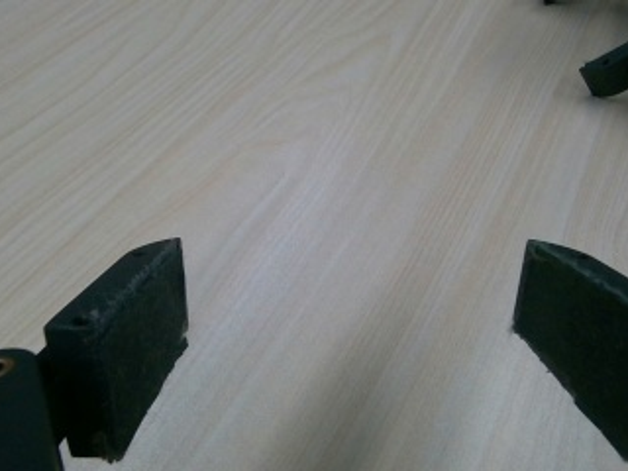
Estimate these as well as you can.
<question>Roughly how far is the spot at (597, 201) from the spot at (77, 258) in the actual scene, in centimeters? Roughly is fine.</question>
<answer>~24 cm.</answer>
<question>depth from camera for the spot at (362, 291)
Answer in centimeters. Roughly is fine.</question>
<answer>~17 cm.</answer>
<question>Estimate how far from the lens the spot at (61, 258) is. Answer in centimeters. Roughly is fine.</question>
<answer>~18 cm.</answer>
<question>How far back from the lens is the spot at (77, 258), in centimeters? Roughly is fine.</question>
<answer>~18 cm.</answer>
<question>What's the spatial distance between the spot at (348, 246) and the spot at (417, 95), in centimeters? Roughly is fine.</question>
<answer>~11 cm.</answer>
